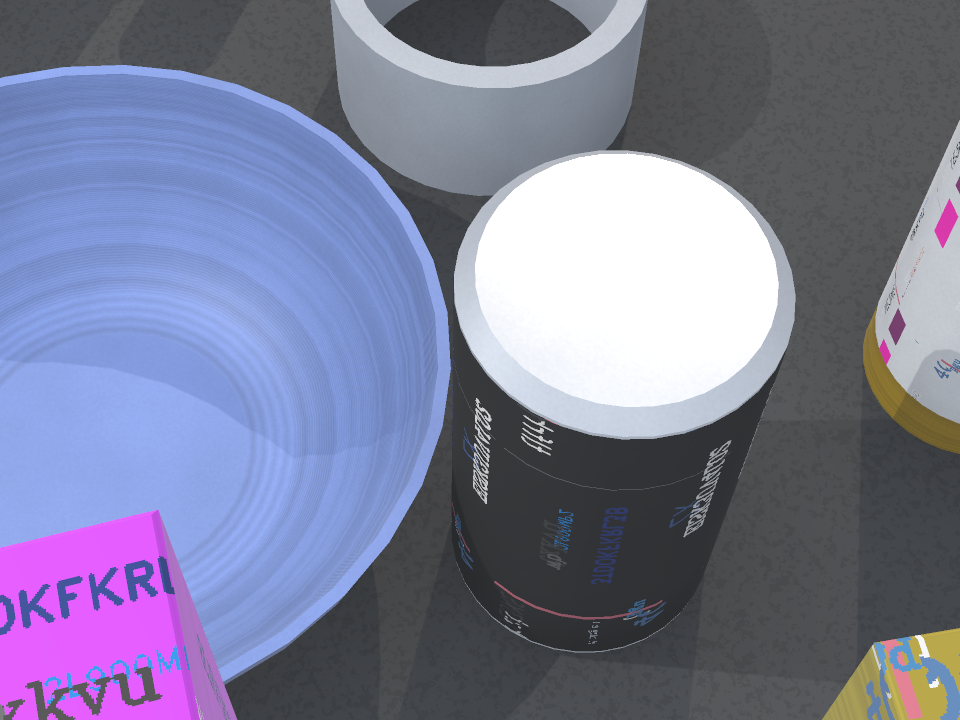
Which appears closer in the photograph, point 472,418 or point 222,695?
point 222,695

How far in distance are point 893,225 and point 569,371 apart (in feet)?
0.664

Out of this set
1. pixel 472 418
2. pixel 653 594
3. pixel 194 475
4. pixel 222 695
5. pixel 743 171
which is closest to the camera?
pixel 222 695

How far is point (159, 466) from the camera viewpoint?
0.405 m

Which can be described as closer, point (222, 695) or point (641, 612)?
point (222, 695)

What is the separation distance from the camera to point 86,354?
422mm

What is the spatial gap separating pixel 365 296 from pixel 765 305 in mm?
139

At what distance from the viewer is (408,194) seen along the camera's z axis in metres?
0.456

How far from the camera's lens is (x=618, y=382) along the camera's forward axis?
28.4 centimetres

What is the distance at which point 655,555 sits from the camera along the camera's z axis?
33.4 centimetres

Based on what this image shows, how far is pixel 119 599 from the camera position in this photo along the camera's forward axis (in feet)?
0.544

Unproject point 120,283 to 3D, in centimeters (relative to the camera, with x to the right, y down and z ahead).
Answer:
(-9.9, -2.1, 43.0)

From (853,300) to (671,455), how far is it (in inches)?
6.60

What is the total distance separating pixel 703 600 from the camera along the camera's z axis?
393mm

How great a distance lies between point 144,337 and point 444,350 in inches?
3.99

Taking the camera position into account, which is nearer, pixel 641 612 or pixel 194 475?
pixel 641 612

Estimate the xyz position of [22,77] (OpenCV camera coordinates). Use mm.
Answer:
(-120, -74, 407)

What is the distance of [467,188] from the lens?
1.489 feet

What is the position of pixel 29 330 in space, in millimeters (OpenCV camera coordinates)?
(-123, -8, 424)

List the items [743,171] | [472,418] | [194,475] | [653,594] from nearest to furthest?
[472,418] < [653,594] < [194,475] < [743,171]

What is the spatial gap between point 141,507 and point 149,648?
242 millimetres

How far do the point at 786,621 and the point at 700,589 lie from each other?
23 millimetres

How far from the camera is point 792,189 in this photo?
0.460 meters
